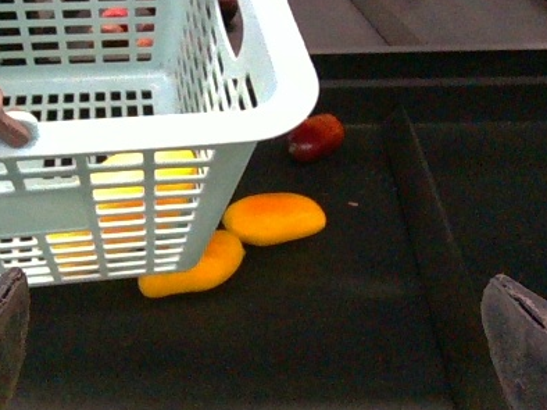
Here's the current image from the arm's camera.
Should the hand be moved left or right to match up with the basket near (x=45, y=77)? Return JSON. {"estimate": "left"}
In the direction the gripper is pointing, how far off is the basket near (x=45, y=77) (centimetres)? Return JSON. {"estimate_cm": 38.6}
